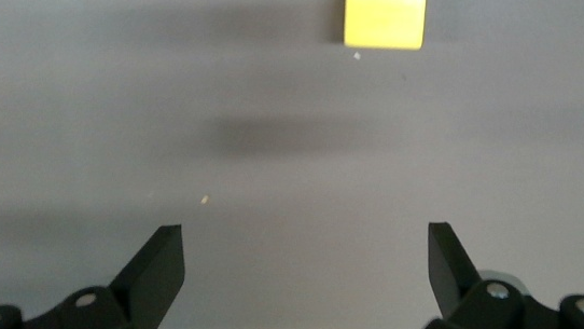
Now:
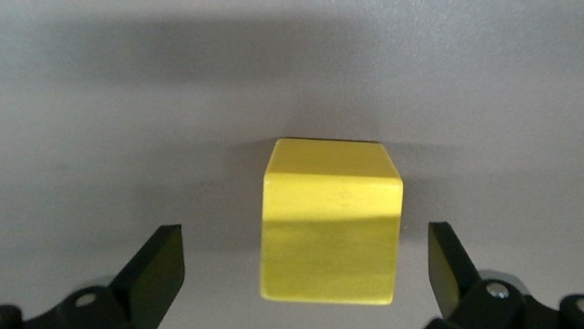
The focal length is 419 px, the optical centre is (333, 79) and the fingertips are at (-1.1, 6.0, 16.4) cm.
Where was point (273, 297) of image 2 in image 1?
[352, 42]
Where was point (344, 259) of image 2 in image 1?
[391, 19]
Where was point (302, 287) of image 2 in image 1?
[367, 35]
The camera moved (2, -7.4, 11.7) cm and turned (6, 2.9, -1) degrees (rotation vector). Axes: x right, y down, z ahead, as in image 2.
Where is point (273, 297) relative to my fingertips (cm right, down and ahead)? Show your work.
Same point in image 1: (352, 42)
Lens distortion: small
Without the rotation = (352, 42) rotated by (-6, -2.9, 1) degrees = (331, 86)
Parallax in y = 86 - 297 = -211 px
Pixels from centre = 86 - 79 = 7 px
Depth = (focal length * move down - pixels from centre * move ahead) / parallax = (419 * (-7.4) - 7 * 11.7) / (-211) = (-3100.6 - 81.9) / (-211) = -3182.5 / (-211) = 15.1 cm
Right of the camera = (x - centre x) * depth / focal length = (273 - 333) * 15.1 / 419 = -2.2 cm
Down from the camera = (y - centre y) * depth / focal length = (297 - 79) * 15.1 / 419 = 7.9 cm
From the fingertips = (right, down, depth) - fingertips = (-2.2, 7.9, 15.1) - (-1.1, 6.0, 16.4) = (-1.1, 1.9, -1.3) cm
Between the fingers? maybe
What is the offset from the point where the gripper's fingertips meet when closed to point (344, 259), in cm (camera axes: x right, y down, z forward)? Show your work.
Same point in image 1: (391, 19)
Lens distortion: small
Without the rotation = (391, 19) rotated by (-6, -2.9, 1) degrees = (370, 64)
Parallax in y = 64 - 259 = -195 px
Pixels from centre = 64 - 79 = -15 px
Depth = (focal length * move down - pixels from centre * move ahead) / parallax = (419 * (-7.4) - (-15) * 11.7) / (-195) = (-3100.6 - (-175.5)) / (-195) = -2925.1 / (-195) = 15.0 cm
Right of the camera = (x - centre x) * depth / focal length = (344 - 333) * 15.0 / 419 = 0.4 cm
Down from the camera = (y - centre y) * depth / focal length = (259 - 79) * 15.0 / 419 = 6.4 cm
From the fingertips = (right, down, depth) - fingertips = (0.4, 6.4, 15.0) - (-1.1, 6.0, 16.4) = (1.5, 0.4, -1.4) cm
Between the fingers? yes
